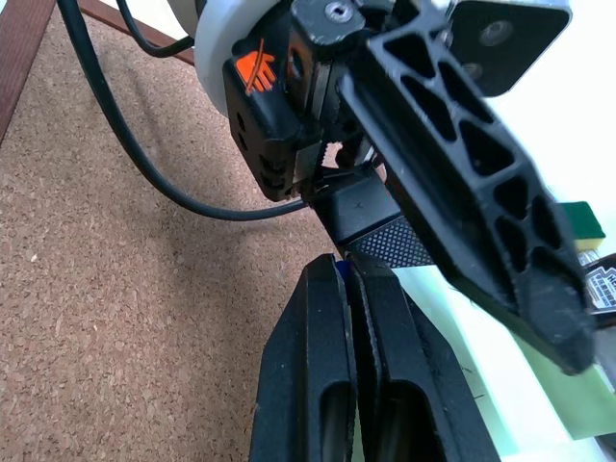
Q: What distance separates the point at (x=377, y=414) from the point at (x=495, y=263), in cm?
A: 3.3 centimetres
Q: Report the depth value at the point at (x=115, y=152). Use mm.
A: 186 millimetres
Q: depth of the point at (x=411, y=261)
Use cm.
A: 12.8 centimetres
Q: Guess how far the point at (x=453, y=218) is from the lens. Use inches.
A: 2.7 inches
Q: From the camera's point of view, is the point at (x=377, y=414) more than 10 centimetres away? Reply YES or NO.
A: NO
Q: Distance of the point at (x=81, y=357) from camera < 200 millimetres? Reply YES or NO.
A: YES
